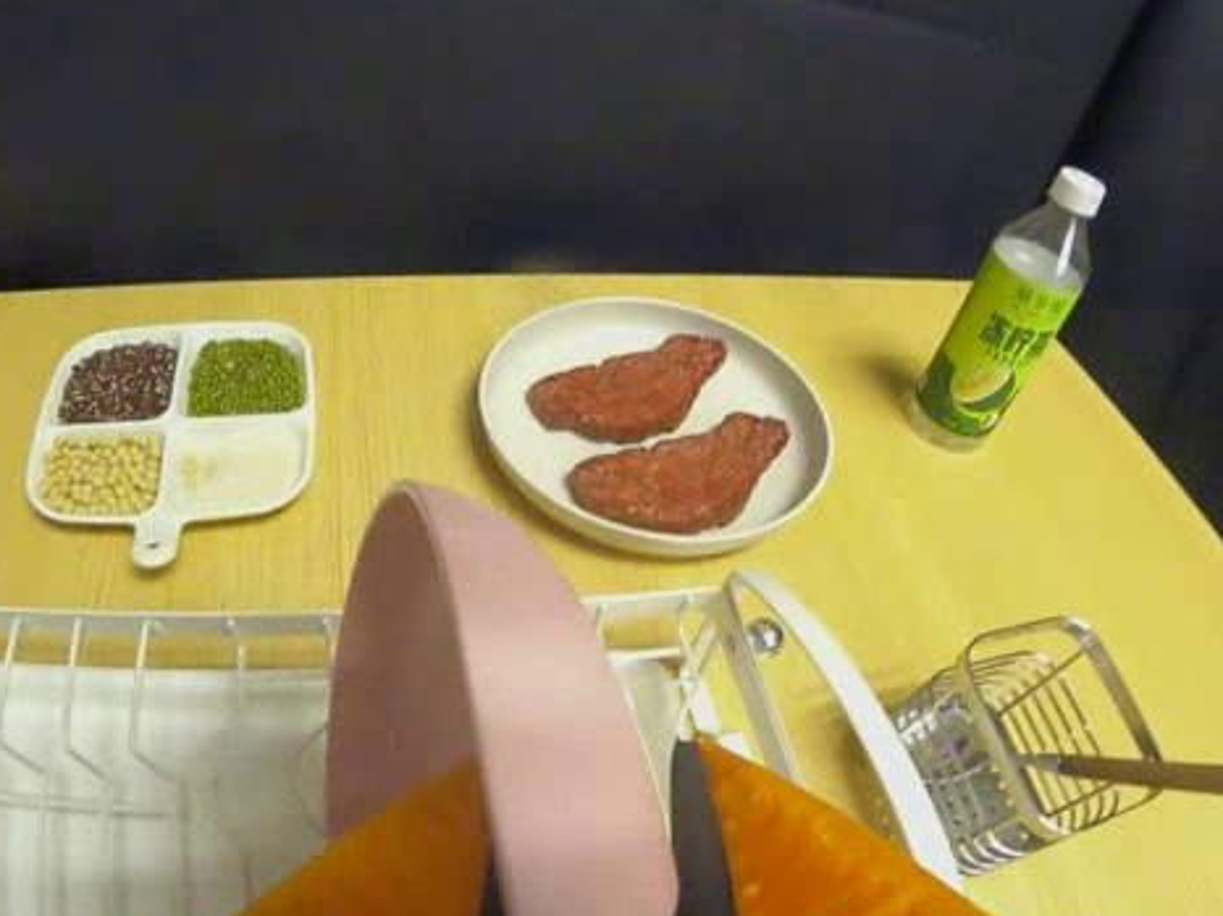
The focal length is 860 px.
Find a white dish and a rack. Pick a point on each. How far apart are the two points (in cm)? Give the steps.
White dish: at (654, 429), depth ≈ 48.1 cm
Rack: at (19, 791), depth ≈ 25.3 cm
Gap across the image ≈ 31.4 cm
Depth gap = 48.1 − 25.3 = 22.8 cm
Straight-line distance = √(gap across the image² + depth gap²) = √(31.4² + 22.8²) = 38.8 cm
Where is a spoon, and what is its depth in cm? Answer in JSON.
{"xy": [1161, 778], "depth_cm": 23.7}
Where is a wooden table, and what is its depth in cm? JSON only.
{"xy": [1145, 581], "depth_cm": 45.9}
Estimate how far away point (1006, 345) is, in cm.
46.4
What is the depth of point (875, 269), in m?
0.849
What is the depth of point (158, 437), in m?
0.404
